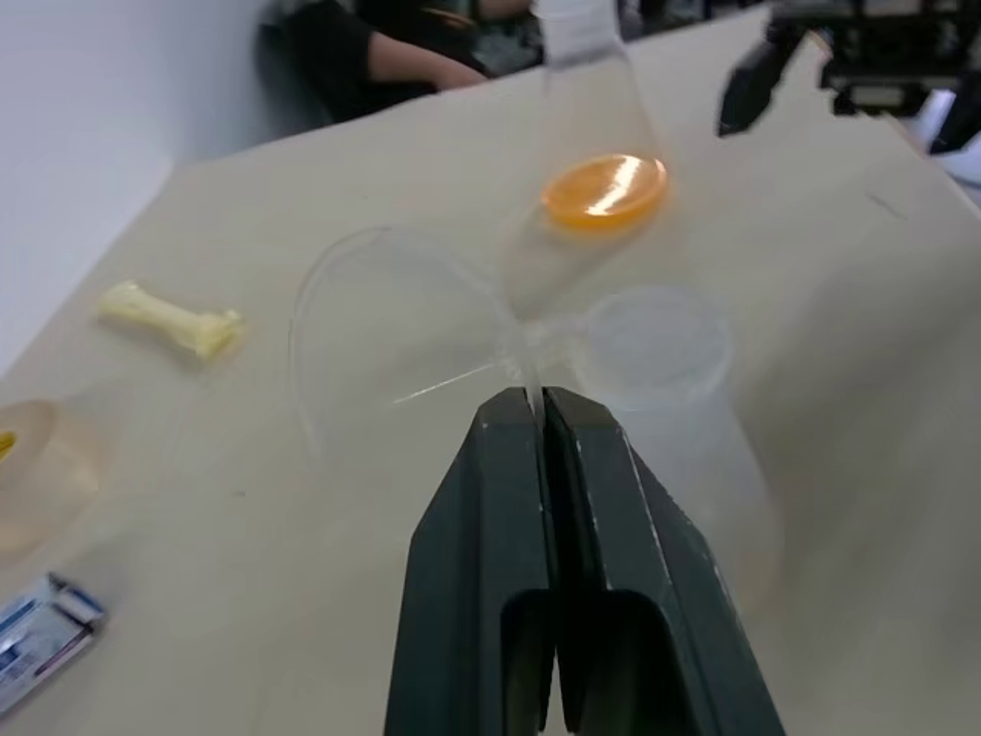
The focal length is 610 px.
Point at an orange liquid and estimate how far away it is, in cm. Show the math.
Location: (606, 187)
Edge pixels: (546, 213), (666, 173)
Apparent size = √((666 - 546)² + (213 - 173)²) = 126 px
Actual size ≈ 9.4 cm
Depth = focal length × actual size / apparent size = 610 × 9.4 / 126 = 45.5 cm
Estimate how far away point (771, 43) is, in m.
0.30
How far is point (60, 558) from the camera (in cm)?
37.9
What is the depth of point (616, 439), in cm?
7.4
